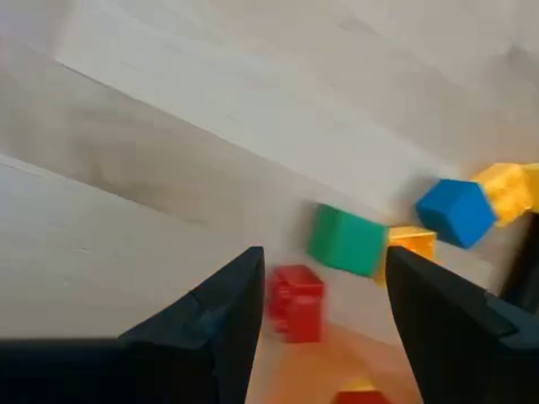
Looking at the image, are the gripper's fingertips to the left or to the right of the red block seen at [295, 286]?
right

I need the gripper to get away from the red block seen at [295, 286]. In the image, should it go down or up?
up

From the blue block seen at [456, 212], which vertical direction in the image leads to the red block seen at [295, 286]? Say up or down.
down

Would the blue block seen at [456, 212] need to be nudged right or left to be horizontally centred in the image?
left

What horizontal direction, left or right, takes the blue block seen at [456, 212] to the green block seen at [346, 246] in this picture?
left

